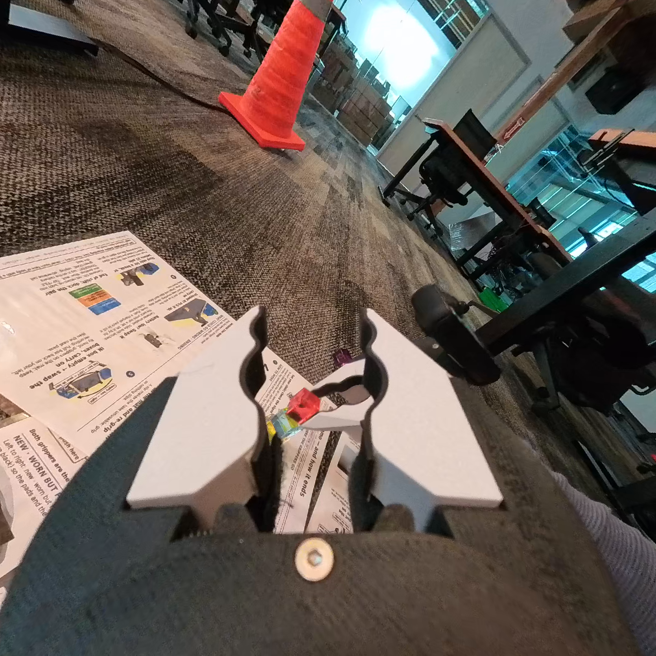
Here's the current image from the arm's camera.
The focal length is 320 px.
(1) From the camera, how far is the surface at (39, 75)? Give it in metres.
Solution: ~0.606 metres
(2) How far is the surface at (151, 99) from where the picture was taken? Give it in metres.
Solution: ~0.887 metres
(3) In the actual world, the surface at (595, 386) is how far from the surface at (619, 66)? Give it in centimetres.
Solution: ~608.6 centimetres
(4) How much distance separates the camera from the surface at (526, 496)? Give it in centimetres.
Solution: ~6.3 centimetres
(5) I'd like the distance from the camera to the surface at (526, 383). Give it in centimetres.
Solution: ~169.6 centimetres
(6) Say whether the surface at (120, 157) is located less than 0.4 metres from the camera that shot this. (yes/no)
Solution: No
